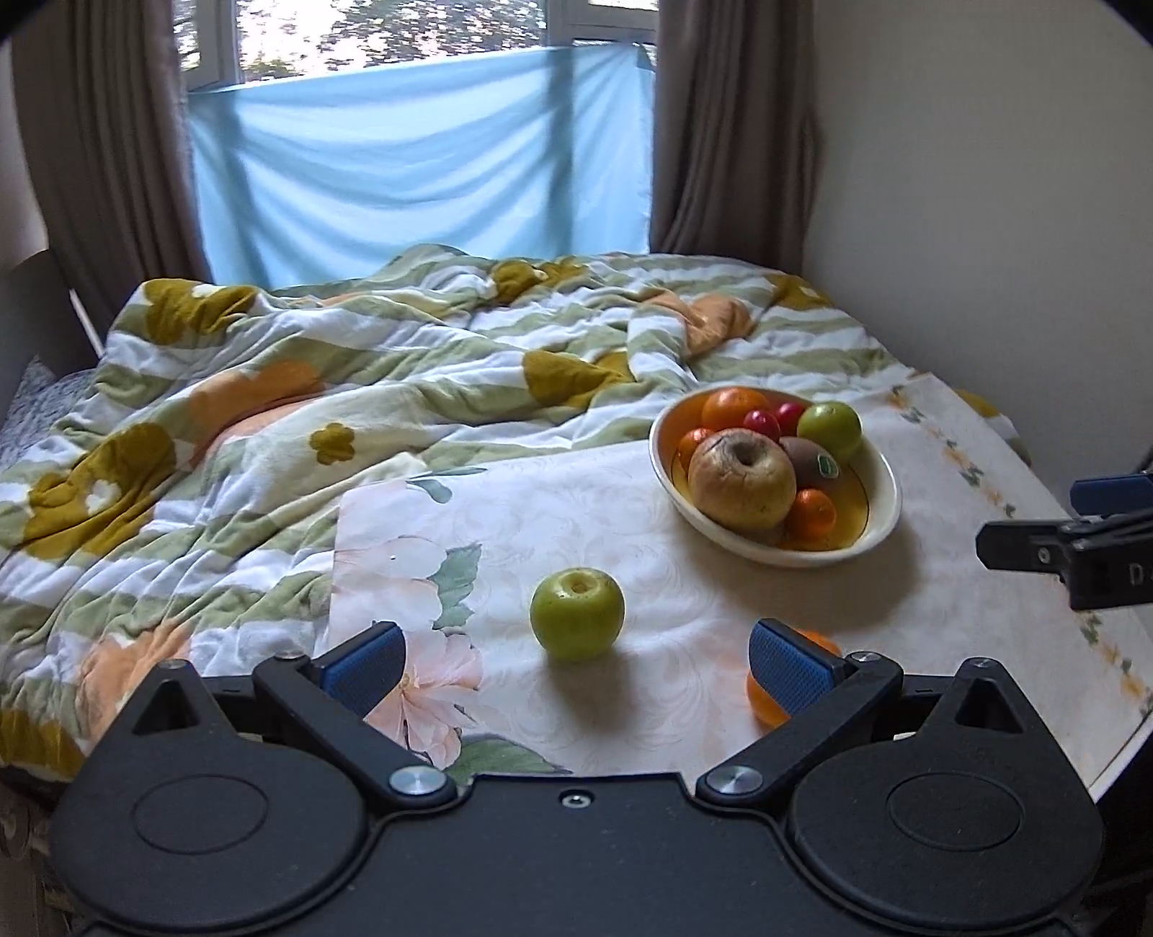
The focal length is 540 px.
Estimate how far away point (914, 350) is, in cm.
104.9
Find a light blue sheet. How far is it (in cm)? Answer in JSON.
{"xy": [494, 154], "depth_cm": 124.7}
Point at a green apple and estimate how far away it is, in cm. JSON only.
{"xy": [578, 606], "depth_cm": 27.3}
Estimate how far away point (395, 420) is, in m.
0.727
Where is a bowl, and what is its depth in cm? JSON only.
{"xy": [870, 466], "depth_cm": 39.1}
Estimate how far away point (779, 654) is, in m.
0.121
